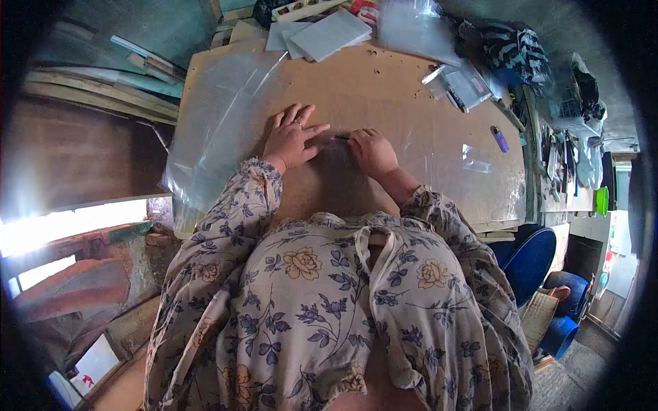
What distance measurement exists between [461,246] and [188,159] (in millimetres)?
563

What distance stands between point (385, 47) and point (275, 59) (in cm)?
28.7

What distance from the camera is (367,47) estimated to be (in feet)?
1.389

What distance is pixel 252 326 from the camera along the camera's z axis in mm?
140

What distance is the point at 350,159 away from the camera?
43.1cm

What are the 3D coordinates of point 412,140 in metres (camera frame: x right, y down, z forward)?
(0.205, -0.149, 0.436)

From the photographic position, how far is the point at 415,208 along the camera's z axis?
32.3cm

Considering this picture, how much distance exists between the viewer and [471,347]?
115mm

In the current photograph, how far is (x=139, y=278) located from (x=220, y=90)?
164.2 centimetres

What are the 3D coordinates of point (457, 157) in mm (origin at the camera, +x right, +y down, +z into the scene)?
(333, -118, 435)

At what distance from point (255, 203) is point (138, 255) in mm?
1630

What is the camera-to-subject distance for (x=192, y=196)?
416mm

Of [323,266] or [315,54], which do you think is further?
[315,54]

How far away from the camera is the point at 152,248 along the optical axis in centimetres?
129.3

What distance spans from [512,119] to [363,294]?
28.14 inches

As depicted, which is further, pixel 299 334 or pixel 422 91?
pixel 422 91

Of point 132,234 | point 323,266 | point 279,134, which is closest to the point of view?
point 323,266

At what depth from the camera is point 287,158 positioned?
1.280 feet

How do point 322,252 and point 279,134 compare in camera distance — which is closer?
point 322,252

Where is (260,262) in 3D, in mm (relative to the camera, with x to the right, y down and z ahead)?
(-62, 58, 201)

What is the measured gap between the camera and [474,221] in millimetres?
443

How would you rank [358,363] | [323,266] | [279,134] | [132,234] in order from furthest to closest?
[132,234]
[279,134]
[323,266]
[358,363]

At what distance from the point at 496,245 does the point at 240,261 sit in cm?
80.5
